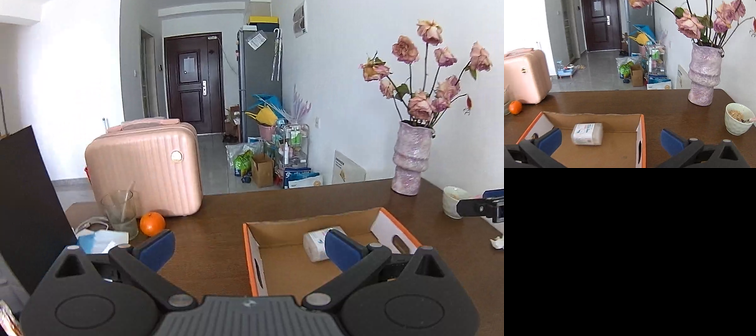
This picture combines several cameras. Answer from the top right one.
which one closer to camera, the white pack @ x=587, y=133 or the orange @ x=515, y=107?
The white pack
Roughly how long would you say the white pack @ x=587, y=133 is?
92 mm
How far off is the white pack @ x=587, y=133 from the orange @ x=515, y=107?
397 mm
